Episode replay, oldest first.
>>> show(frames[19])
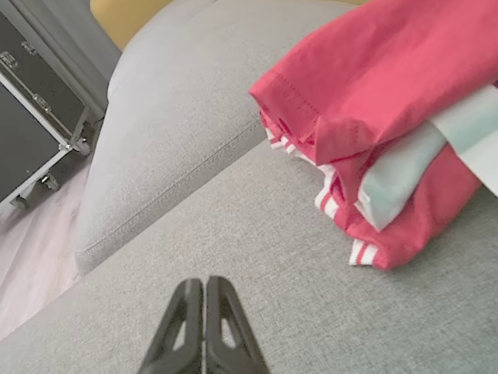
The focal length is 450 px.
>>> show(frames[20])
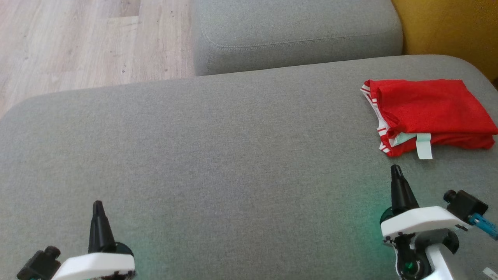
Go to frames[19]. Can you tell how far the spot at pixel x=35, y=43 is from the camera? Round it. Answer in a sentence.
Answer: Judging by eye, the spot at pixel x=35, y=43 is 131 in from the camera.
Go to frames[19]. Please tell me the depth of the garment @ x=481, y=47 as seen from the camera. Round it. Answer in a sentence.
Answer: In camera coordinates, the garment @ x=481, y=47 has a depth of 8 in.
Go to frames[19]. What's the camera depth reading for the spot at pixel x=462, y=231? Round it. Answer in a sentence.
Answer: From the lens, the spot at pixel x=462, y=231 is about 8 in away.
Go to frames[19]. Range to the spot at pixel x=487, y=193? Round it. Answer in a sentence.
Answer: The estimated depth of the spot at pixel x=487, y=193 from the camera is 8 in.
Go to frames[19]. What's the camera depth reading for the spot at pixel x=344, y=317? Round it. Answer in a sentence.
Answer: The photo places the spot at pixel x=344, y=317 at a depth of 8 in.
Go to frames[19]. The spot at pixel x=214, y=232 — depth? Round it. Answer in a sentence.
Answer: From the lens, the spot at pixel x=214, y=232 is about 12 in away.
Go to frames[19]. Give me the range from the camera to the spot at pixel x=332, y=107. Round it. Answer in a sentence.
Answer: The photo places the spot at pixel x=332, y=107 at a depth of 10 in.
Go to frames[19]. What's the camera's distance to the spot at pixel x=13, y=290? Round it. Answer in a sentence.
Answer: The camera sees the spot at pixel x=13, y=290 at a depth of 69 in.
